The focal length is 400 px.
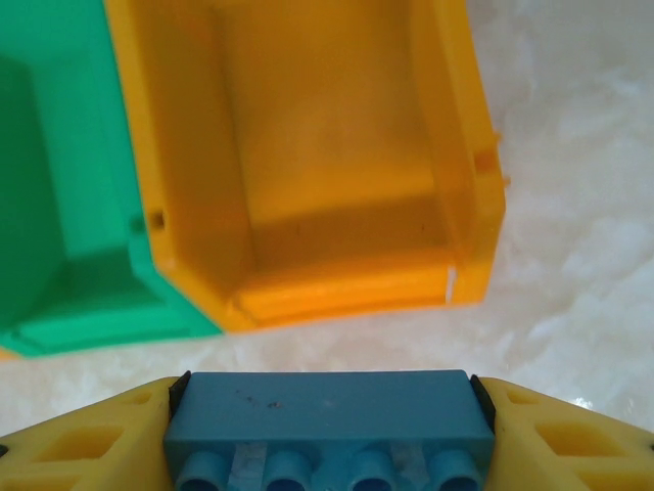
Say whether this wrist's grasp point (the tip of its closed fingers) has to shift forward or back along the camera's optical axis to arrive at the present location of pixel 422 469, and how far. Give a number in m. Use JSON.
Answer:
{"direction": "back", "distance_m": 0.019}

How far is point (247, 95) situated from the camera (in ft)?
0.70

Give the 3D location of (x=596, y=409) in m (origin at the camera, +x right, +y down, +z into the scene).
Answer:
(0.134, 0.080, 0.198)

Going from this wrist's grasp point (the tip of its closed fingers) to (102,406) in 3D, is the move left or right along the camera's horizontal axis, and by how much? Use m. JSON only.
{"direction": "left", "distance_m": 0.044}

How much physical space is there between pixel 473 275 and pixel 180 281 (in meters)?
0.11

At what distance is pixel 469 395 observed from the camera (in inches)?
3.24

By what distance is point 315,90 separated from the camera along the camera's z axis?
0.675 feet

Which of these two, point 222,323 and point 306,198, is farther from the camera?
point 306,198

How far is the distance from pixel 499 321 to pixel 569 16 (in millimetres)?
148

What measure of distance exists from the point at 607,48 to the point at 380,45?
0.341ft

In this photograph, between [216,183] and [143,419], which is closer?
[143,419]

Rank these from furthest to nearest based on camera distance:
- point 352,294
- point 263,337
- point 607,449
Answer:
1. point 263,337
2. point 352,294
3. point 607,449

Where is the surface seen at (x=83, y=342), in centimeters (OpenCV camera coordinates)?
(-12.7, 4.8, 20.7)

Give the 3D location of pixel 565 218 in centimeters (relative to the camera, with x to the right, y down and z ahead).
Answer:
(11.5, -1.5, 19.3)

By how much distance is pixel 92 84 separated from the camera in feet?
0.75

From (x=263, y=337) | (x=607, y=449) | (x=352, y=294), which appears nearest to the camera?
(x=607, y=449)

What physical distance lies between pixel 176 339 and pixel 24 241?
0.319 ft

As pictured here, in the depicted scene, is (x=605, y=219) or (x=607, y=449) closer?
(x=607, y=449)

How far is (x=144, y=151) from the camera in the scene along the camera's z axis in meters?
0.14

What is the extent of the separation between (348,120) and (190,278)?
0.11m

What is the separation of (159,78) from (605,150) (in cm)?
19.9

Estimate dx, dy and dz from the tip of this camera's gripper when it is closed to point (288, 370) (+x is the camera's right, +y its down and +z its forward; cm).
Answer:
(-2.2, 3.3, 13.3)

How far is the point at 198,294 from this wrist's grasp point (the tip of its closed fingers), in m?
0.09

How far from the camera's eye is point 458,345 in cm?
20.8

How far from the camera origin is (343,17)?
0.20m

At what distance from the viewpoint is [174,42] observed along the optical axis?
6.55 inches

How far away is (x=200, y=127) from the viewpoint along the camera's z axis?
177mm
